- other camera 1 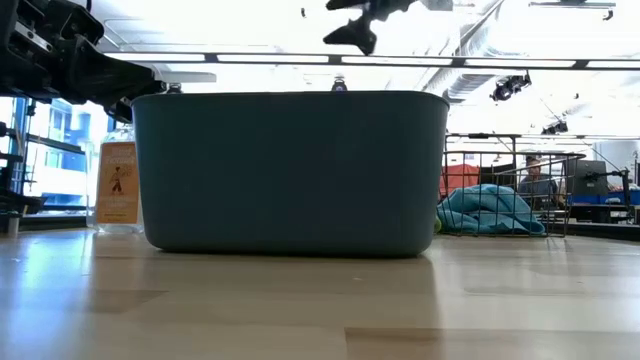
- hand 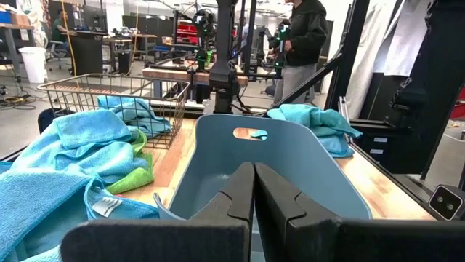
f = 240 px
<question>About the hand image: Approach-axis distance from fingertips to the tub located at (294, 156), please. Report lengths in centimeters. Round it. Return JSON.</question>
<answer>{"value_cm": 27}</answer>
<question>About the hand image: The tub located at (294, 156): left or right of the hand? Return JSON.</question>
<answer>{"value": "right"}</answer>
